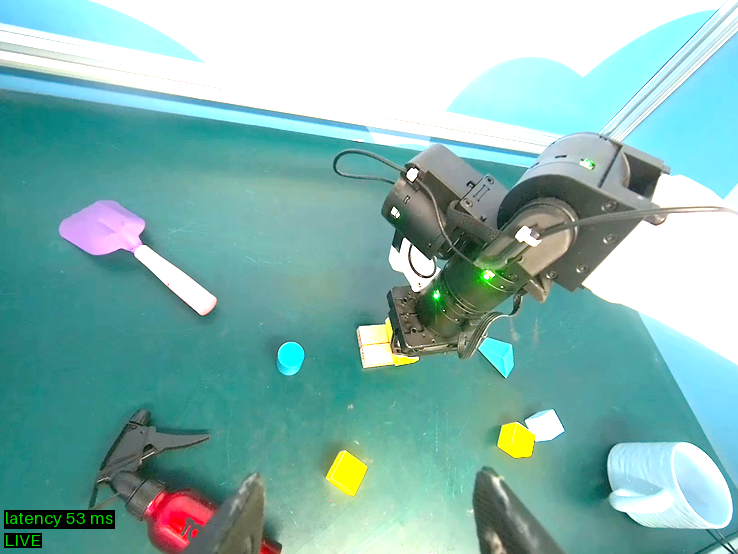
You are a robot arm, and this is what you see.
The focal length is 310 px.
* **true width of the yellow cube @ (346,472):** 3.5 cm.
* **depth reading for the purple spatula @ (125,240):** 36.3 cm.
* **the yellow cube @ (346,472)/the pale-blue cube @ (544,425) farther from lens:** The pale-blue cube.
